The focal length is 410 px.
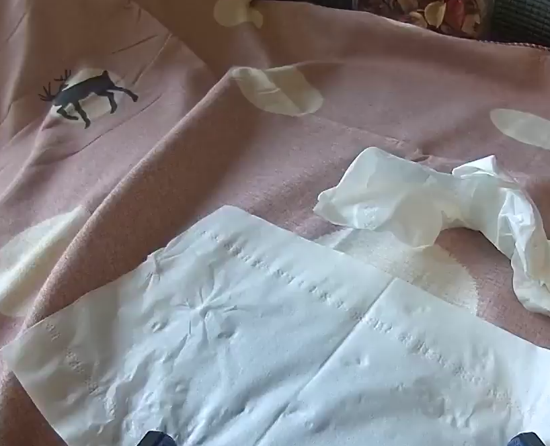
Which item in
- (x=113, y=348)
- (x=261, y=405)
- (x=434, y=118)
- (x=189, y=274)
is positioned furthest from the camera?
(x=434, y=118)

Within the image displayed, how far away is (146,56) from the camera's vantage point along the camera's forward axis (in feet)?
1.110

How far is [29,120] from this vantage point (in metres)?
0.313

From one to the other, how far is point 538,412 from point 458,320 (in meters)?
0.041

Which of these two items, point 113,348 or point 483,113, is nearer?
point 113,348

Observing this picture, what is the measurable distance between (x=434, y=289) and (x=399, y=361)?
3.3 cm

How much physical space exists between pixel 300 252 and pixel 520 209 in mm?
82

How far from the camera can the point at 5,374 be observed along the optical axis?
0.110 m

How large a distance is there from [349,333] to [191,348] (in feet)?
0.167

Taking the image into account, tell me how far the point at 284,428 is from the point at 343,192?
80mm

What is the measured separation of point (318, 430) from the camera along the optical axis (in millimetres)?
100

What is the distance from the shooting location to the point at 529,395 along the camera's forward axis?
9.8 centimetres

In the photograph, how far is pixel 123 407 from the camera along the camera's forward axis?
0.371ft

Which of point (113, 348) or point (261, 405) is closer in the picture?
point (261, 405)

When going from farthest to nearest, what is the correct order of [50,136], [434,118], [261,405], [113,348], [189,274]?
1. [50,136]
2. [434,118]
3. [189,274]
4. [113,348]
5. [261,405]

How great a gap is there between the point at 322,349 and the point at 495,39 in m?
0.322

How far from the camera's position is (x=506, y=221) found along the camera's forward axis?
0.417 ft

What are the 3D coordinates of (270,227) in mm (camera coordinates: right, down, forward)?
(-2, 2, 172)

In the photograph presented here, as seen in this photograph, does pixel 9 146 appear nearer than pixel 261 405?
No

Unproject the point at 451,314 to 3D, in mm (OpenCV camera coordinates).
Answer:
(58, 29, 125)

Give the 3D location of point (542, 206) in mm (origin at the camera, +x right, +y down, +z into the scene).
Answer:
(119, -13, 160)

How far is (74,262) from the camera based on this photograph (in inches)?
5.80

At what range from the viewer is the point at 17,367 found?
113 mm
